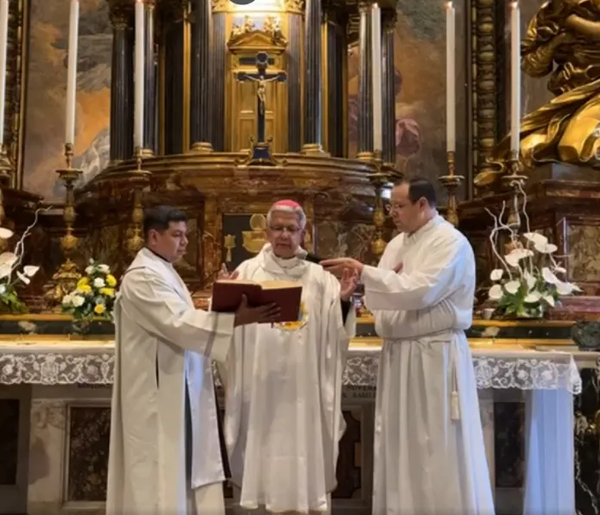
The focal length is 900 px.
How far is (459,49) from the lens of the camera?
9625 millimetres

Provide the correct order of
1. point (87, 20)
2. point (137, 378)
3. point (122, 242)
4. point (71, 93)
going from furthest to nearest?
point (87, 20), point (122, 242), point (71, 93), point (137, 378)

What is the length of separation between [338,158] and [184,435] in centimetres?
353

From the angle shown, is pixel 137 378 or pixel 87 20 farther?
pixel 87 20

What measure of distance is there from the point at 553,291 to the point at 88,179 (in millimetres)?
5619

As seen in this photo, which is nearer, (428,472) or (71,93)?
(428,472)

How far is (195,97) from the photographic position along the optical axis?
7473 millimetres

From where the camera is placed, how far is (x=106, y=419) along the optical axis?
526cm

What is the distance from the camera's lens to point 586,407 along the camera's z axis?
208 inches

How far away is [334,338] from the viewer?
4551 mm

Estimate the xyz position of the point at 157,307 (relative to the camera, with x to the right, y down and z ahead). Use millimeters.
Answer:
(-658, 229, 4141)

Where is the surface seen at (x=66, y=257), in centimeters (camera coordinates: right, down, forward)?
(-148, 0, 568)

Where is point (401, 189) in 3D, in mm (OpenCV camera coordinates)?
(512, -341, 4523)

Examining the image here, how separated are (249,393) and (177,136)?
13.0ft

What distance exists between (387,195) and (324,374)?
286 cm

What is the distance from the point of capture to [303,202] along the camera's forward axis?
22.4 feet

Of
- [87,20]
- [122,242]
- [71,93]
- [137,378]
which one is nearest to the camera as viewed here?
[137,378]

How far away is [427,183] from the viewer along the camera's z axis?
451 cm

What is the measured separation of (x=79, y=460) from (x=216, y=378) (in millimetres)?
956

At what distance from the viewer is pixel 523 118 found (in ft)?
22.2

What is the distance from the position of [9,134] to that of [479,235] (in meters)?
4.94

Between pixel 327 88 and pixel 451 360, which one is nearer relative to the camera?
pixel 451 360

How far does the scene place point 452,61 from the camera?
5715 mm
